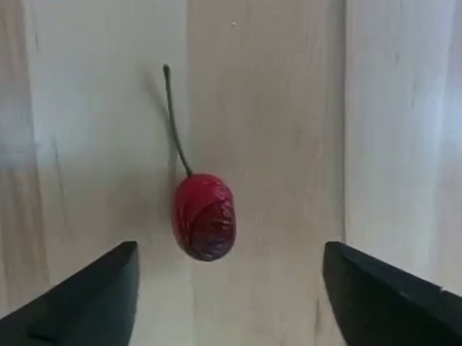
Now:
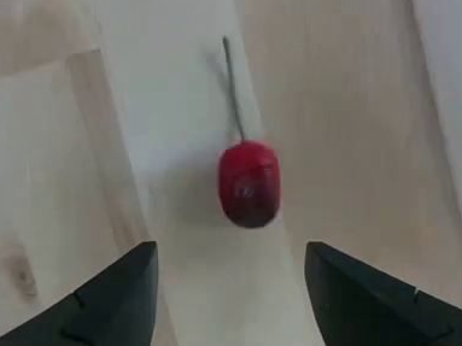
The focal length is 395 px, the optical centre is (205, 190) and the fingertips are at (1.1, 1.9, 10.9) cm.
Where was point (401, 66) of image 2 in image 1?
[325, 74]
